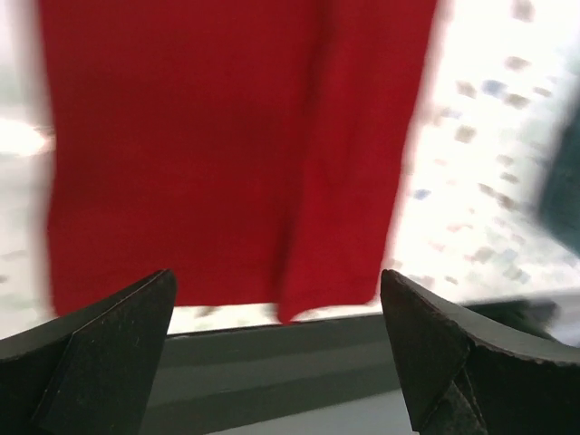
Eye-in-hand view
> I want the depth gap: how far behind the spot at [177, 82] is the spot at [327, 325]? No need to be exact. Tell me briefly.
Around 128 millimeters, I think.
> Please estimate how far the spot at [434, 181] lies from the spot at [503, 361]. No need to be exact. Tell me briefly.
Roughly 263 millimeters.
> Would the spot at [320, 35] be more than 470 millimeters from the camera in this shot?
No
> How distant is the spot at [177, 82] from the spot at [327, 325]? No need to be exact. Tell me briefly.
Close to 236 millimeters.
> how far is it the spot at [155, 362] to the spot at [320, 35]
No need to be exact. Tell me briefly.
Roughly 196 millimeters in a straight line.
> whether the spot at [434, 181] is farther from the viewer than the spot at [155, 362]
Yes
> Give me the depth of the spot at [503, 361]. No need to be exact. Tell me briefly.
Approximately 64 millimeters.
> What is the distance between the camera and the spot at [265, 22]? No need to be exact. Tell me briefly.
Somewhere near 197 millimeters.
